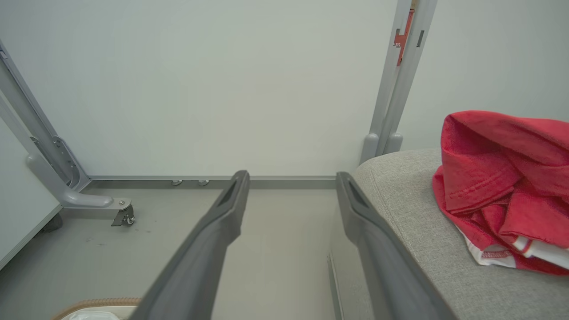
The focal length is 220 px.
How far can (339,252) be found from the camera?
37.6cm

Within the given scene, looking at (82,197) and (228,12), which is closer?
(228,12)

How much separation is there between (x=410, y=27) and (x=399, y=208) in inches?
17.08

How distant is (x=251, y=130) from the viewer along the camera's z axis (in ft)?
2.069

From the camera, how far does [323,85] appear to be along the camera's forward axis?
55.3 cm

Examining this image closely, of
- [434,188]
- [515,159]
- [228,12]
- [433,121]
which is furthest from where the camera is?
[433,121]

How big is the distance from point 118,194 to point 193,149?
0.380 meters

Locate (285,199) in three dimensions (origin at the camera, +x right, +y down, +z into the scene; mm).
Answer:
(6, 138, 742)

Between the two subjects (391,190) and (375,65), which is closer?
(391,190)

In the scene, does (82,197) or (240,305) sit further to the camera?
(82,197)

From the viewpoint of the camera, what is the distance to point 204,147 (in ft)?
2.186

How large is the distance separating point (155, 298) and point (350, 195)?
7.3cm

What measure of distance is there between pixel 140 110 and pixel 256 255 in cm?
51.1

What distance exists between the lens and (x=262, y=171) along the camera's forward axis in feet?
2.351

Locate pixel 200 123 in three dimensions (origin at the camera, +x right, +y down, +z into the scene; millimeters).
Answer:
(-237, -100, 620)

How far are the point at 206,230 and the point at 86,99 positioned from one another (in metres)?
0.748

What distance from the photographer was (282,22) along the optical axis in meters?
0.476

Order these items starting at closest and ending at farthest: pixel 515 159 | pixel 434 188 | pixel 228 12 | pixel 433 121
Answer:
1. pixel 515 159
2. pixel 434 188
3. pixel 228 12
4. pixel 433 121

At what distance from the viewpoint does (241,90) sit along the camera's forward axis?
1.848ft

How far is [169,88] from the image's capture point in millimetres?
562

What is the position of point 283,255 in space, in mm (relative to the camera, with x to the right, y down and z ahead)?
(-1, 256, 576)

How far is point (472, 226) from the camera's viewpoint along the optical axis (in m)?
0.211

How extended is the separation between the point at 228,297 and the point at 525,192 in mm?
546
